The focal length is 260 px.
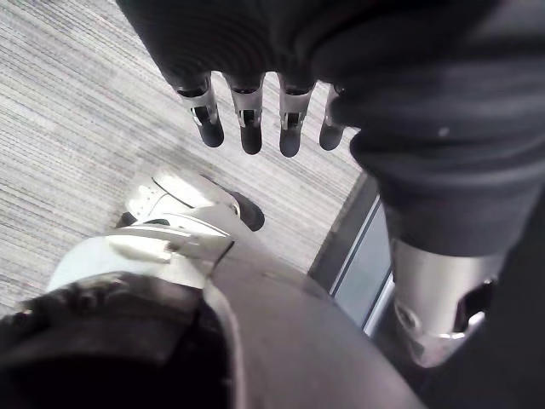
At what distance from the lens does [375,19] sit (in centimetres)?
4.8

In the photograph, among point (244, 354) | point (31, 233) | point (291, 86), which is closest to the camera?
point (244, 354)

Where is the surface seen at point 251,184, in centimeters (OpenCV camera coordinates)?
(-6.1, -6.0, 55.7)

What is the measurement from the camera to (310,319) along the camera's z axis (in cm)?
9.9

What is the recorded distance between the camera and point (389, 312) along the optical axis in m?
0.526

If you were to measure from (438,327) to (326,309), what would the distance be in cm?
4.3

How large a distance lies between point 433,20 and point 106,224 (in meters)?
0.567

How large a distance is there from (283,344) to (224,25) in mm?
96

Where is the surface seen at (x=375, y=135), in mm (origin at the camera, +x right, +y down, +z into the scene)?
(23, -19, 64)

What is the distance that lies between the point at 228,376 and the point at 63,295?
6.5 centimetres

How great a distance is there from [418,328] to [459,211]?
0.154ft

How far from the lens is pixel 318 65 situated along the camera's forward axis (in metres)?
0.066

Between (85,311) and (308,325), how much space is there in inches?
2.95

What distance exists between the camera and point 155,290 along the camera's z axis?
0.314 ft

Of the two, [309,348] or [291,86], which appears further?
[291,86]

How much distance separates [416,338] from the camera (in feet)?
0.294

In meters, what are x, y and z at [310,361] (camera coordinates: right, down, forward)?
(0.010, 0.046, 0.081)

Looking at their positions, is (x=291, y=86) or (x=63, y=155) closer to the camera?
(x=291, y=86)

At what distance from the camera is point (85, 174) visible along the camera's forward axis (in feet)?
1.548

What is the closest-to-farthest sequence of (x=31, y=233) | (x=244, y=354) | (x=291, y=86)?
(x=244, y=354)
(x=291, y=86)
(x=31, y=233)

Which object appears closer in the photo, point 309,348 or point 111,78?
point 309,348

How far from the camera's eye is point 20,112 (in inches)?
17.25

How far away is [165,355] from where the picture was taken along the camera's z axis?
75 millimetres
